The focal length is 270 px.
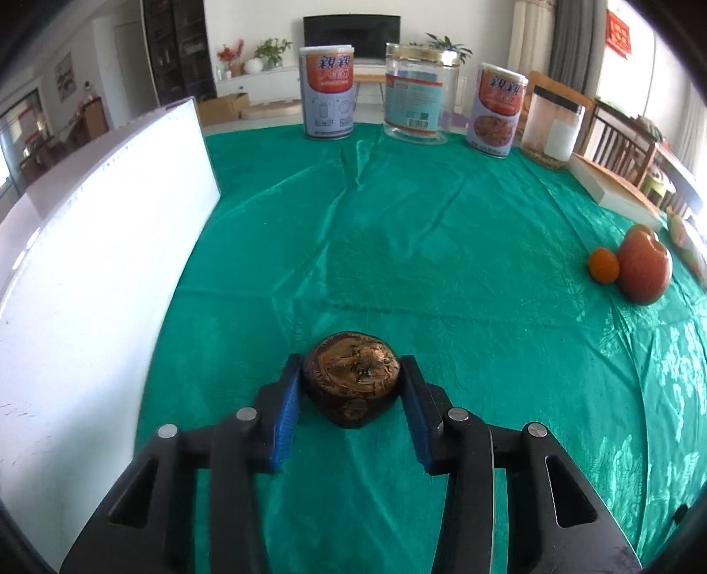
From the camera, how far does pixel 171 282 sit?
153 millimetres

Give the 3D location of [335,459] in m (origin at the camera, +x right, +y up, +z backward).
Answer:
(-0.006, -0.072, -0.101)

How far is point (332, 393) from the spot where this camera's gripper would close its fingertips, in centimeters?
3.5

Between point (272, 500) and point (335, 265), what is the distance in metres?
0.133

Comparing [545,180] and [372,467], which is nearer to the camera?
[372,467]

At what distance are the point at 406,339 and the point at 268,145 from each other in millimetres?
284

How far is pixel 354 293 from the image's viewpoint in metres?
0.153

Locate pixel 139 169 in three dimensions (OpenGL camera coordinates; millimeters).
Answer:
(-125, 73, -114)

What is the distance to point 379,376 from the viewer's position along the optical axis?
9.9cm

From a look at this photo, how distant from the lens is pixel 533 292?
0.501 ft

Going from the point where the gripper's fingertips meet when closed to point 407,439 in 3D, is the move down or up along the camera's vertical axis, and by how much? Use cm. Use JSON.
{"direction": "down", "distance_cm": 3.0}

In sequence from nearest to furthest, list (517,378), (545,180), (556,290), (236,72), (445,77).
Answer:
(517,378), (556,290), (445,77), (545,180), (236,72)

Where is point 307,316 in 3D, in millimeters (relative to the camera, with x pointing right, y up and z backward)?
(-23, -13, -144)

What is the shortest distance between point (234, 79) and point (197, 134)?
106.26 inches

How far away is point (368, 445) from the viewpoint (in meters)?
0.104

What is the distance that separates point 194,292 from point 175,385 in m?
0.062

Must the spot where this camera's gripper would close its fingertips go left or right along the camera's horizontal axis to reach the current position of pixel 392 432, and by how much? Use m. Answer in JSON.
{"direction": "right", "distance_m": 0.019}

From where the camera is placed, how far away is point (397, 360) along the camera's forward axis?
108 millimetres

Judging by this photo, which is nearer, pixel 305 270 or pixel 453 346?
pixel 453 346

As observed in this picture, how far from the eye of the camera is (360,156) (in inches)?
10.18

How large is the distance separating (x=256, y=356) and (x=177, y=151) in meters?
0.156

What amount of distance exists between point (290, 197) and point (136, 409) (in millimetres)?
191

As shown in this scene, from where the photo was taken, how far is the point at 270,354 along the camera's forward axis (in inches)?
5.15

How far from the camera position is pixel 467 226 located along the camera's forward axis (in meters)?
0.191

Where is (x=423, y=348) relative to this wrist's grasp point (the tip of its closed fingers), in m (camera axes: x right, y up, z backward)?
(0.038, 0.006, -0.002)

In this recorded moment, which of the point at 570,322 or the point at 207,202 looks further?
the point at 207,202

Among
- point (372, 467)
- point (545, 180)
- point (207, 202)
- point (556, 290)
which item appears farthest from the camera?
point (545, 180)
